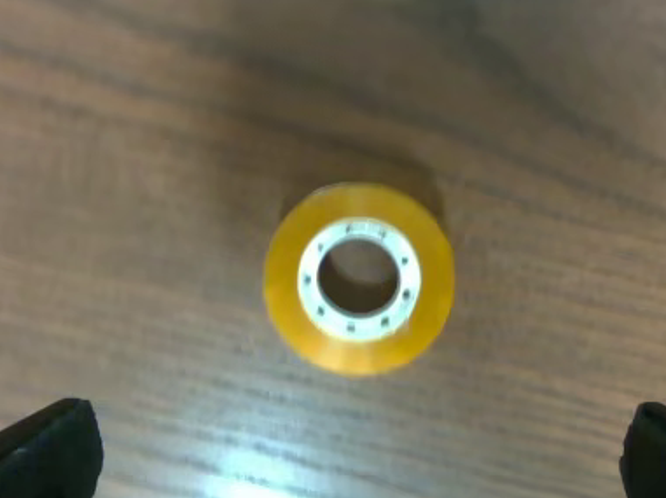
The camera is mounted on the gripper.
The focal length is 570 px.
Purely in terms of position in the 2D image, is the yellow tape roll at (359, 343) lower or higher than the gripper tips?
higher
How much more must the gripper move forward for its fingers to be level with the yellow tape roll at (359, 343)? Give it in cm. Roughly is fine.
roughly 6 centimeters
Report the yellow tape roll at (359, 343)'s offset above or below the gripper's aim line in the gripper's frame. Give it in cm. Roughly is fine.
down: 3 centimeters
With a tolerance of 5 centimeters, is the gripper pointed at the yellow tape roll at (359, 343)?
yes
